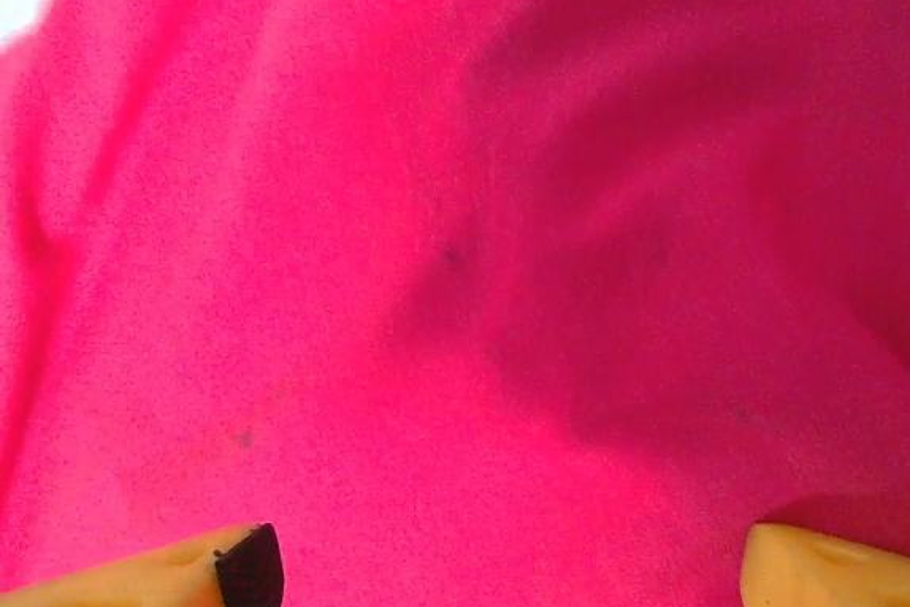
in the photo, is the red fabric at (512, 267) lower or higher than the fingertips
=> higher
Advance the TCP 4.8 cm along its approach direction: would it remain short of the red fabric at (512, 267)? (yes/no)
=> no
